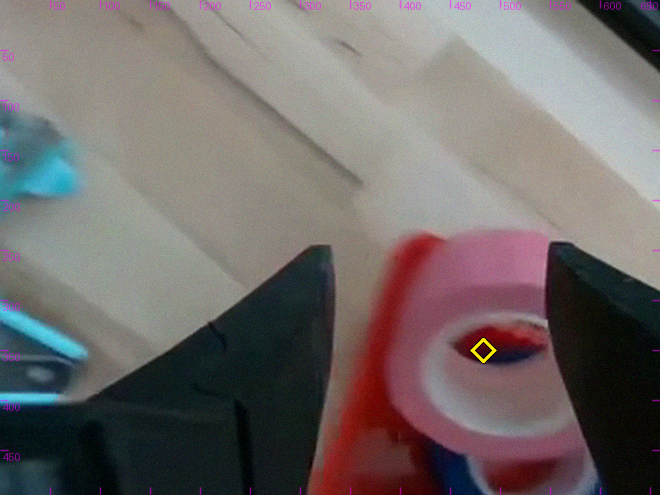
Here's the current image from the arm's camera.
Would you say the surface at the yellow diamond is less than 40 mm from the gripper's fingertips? no
